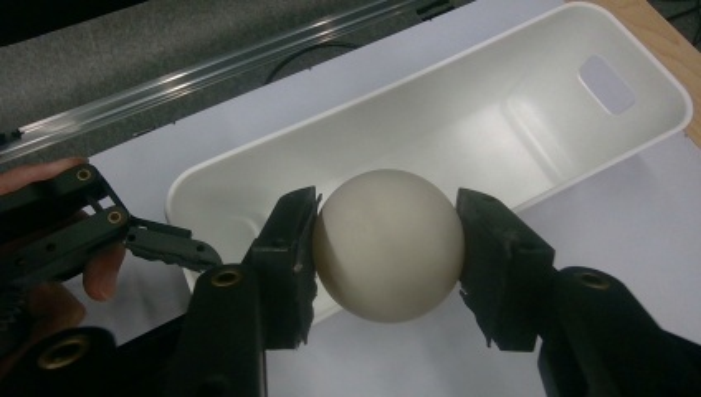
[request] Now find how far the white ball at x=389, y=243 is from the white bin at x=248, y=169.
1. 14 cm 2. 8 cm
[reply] 1
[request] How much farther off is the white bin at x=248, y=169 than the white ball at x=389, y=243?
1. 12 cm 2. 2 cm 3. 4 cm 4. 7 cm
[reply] 1
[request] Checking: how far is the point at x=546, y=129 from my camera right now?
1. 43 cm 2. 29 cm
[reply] 2
